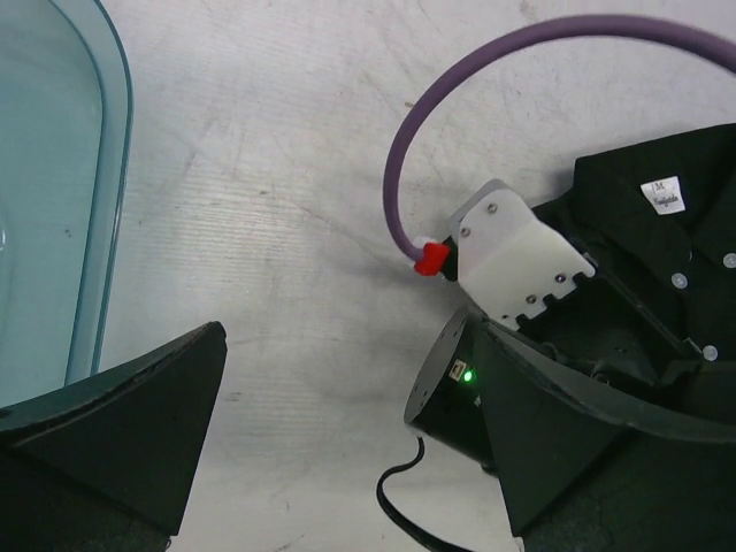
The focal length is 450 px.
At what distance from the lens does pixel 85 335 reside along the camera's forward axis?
260mm

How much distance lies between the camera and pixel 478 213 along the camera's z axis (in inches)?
9.15

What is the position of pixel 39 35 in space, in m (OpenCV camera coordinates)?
(-0.185, -0.140, 0.254)

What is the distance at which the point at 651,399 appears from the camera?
0.501ft

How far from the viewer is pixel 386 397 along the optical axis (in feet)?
1.02

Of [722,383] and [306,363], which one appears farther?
[306,363]

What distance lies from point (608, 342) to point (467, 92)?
20.6 centimetres

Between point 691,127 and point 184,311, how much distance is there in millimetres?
443

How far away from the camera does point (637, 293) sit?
31.8 centimetres

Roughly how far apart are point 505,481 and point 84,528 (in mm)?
94

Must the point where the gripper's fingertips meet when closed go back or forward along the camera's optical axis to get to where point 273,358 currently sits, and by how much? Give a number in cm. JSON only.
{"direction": "forward", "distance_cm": 14.1}

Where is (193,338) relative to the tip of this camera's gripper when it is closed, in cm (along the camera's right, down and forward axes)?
(-4.3, -0.1, -2.4)

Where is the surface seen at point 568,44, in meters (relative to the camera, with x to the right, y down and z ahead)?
(0.162, -0.189, 0.357)

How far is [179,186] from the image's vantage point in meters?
0.28

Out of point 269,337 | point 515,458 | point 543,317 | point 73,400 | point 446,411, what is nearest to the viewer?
point 73,400

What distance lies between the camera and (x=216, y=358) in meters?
0.14

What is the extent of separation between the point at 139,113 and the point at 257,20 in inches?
3.82

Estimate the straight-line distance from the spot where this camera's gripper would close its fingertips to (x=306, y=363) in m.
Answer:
0.15

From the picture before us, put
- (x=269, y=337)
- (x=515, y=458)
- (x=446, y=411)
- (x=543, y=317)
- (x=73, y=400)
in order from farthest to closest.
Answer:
(x=269, y=337) → (x=543, y=317) → (x=446, y=411) → (x=515, y=458) → (x=73, y=400)

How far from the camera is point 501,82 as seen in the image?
0.34 metres

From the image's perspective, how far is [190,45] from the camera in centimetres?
27.8

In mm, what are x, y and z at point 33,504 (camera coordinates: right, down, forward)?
(-48, 32, 65)

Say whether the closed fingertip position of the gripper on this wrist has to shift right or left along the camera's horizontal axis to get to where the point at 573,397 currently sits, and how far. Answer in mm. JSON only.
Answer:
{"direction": "right", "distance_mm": 44}

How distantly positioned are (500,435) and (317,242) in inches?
7.94

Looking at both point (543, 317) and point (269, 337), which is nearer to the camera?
point (543, 317)

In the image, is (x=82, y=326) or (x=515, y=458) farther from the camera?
(x=82, y=326)

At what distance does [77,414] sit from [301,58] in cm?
27.8
